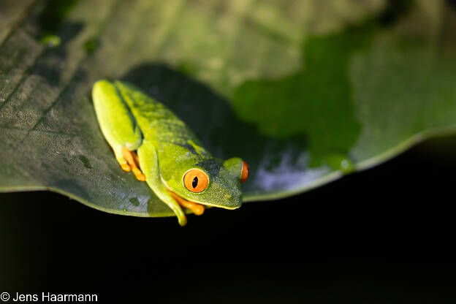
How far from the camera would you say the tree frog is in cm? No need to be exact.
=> 14 cm
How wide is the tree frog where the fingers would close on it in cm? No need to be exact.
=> 2 cm
